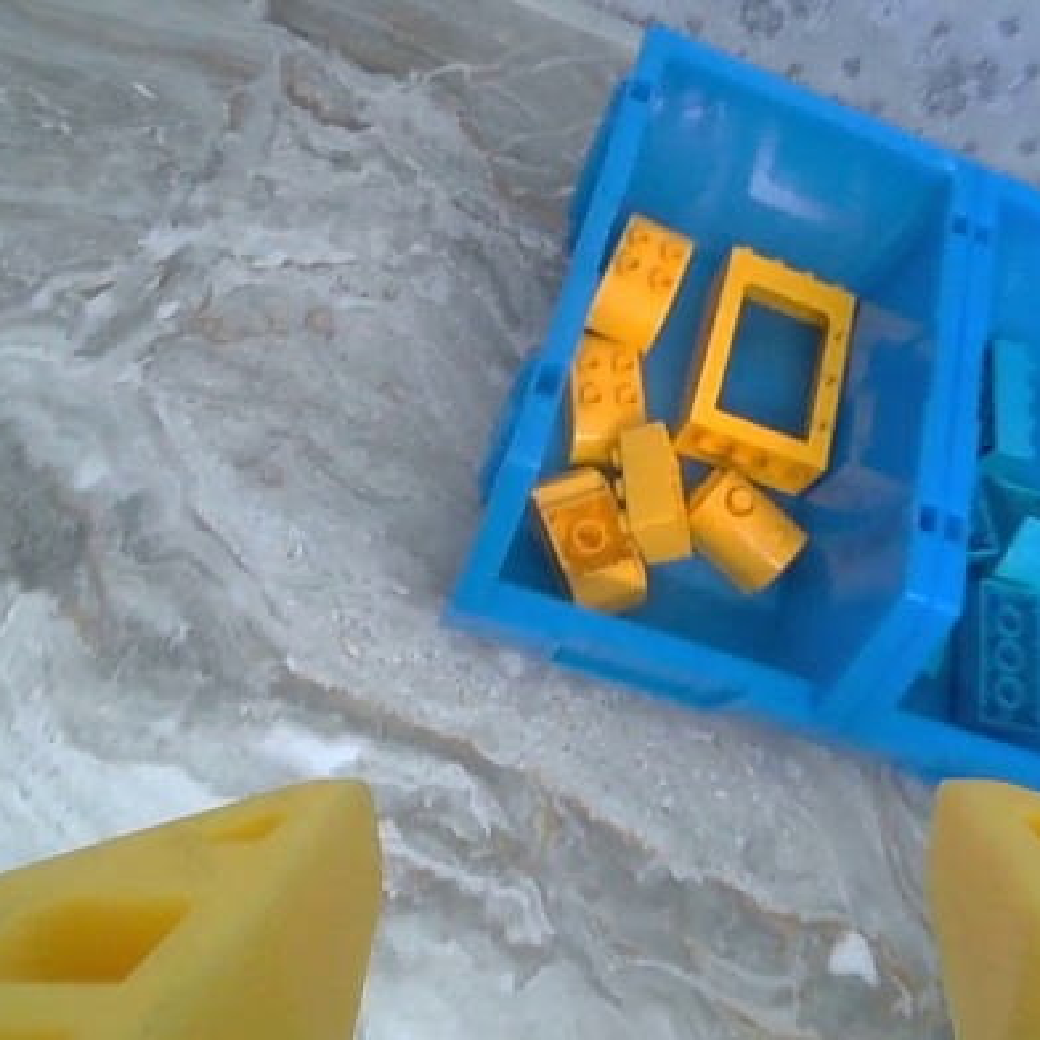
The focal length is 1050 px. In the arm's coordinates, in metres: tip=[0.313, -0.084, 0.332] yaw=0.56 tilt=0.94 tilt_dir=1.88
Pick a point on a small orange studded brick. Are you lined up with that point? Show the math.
Small orange studded brick: at (653, 258)
Spot straight below the gripper: (366, 917)
Offset right in the image ≈ 0.090 m
Offset up in the image ≈ 0.264 m
Image right, in the arm's axes = (cos(yaw), sin(yaw)) = (cos(0.56), sin(0.56)) = (0.847, 0.531)
Image up, in the arm's axes = (-sin(yaw), cos(yaw)) = (-0.531, 0.847)
Move = offset right * image right + offset up * image up = 0.090 * (0.847, 0.531) + 0.264 * (-0.531, 0.847) = (-0.064, 0.271) m
Target = tip + move = (0.313, -0.084) + (-0.064, 0.271) = (0.249, 0.187) m
Distance to move = sqrt((-0.064)^2 + 0.271^2) = 0.278 m
Lined up (within 0.02 m)? 0.278 >= 0.02, so no
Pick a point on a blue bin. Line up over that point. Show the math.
Blue bin: at (717, 152)
Spot straight below the gripper: (366, 917)
Offset right in the image ≈ 0.109 m
Offset up in the image ≈ 0.302 m
Image right, in the arm's axes = (cos(yaw), sin(yaw)) = (cos(0.56), sin(0.56)) = (0.847, 0.531)
Image up, in the arm's axes = (-sin(yaw), cos(yaw)) = (-0.531, 0.847)
Move = offset right * image right + offset up * image up = 0.109 * (0.847, 0.531) + 0.302 * (-0.531, 0.847) = (-0.068, 0.314) m
Target = tip + move = (0.313, -0.084) + (-0.068, 0.314) = (0.245, 0.230) m
Distance to move = sqrt((-0.068)^2 + 0.314^2) = 0.321 m
Lined up to begin with (within 0.02 m)? 0.321 >= 0.02, so no
